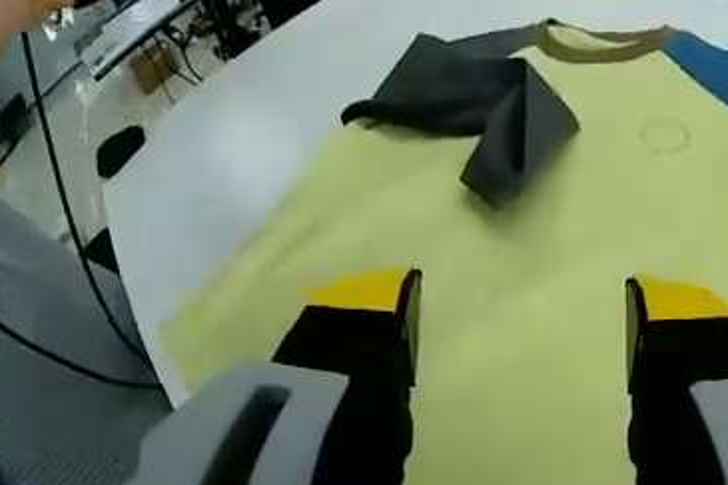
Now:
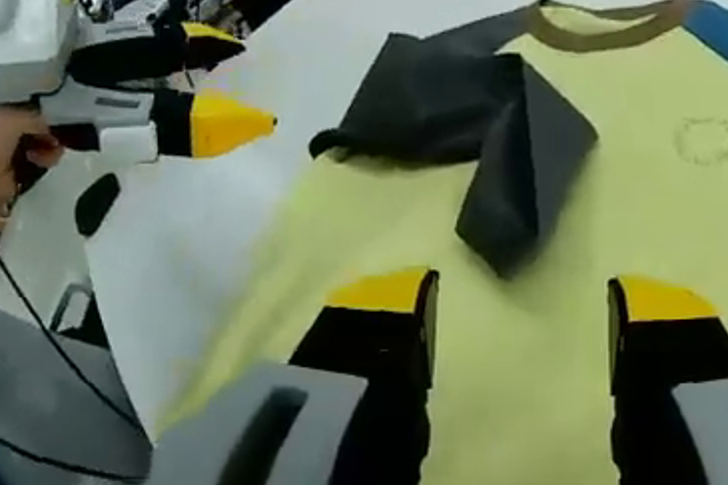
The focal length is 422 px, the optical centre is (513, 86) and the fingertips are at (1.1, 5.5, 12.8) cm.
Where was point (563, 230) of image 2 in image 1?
[544, 190]
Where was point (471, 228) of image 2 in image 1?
[472, 176]
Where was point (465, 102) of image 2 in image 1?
[476, 90]
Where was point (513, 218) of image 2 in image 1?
[507, 172]
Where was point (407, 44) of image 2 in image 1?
[433, 45]
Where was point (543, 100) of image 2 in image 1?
[539, 95]
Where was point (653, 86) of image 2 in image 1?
[630, 93]
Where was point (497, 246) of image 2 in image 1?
[491, 188]
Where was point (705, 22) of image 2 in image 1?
[681, 49]
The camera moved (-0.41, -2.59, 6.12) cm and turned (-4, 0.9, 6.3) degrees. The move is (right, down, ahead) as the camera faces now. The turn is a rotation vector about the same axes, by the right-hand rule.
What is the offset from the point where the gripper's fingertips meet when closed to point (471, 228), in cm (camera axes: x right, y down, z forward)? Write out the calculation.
Same point in image 1: (472, 176)
Lens distortion: small
With the camera's turn undone = (472, 176) rotated by (4, -0.9, -6.3) degrees = (474, 150)
Shift in y = 150 - 228 = -78 px
Pixels from centre = 150 - 86 = 64 px
Depth = (focal length * move down - pixels from centre * move ahead) / shift = (422 * (-2.59) - 64 * 6.12) / (-78) = (-1092.98 - 391.68) / (-78) = -1484.66 / (-78) = 19.0 cm
Right of the camera ~ -2.0 cm
Down from the camera ~ 6.7 cm
From the fingertips = (right, down, depth) - fingertips = (-2.0, 6.7, 19.0) - (1.1, 5.5, 12.8) = (-3.1, 1.2, 6.2) cm
If I closed now, would that point be between the fingertips? no
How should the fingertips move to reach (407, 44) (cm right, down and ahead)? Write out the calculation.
Same point in image 1: (433, 45)
Lens distortion: small
With the camera's turn undone = (433, 45) rotated by (4, -0.9, -6.3) degrees = (420, 24)
Shift in y = 24 - 44 = -20 px
Pixels from centre = 24 - 86 = -62 px
Depth = (focal length * move down - pixels from centre * move ahead) / shift = (422 * (-2.59) - (-62) * 6.12) / (-20) = (-1092.98 - (-379.44)) / (-20) = -713.54 / (-20) = 35.7 cm
Right of the camera ~ -9.2 cm
Down from the camera ~ -3.6 cm
From the fingertips = (right, down, depth) - fingertips = (-9.2, -3.6, 35.7) - (1.1, 5.5, 12.8) = (-10.3, -9.1, 22.9) cm
If I closed now, would that point be between the fingertips? no
